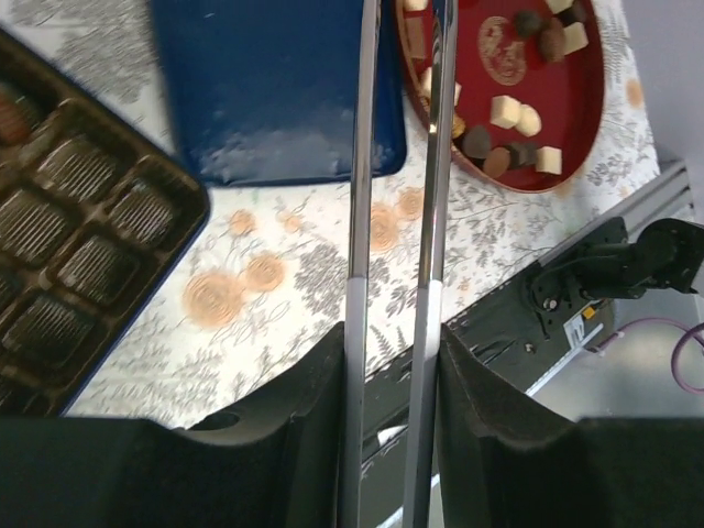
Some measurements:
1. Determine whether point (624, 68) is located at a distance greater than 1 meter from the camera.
no
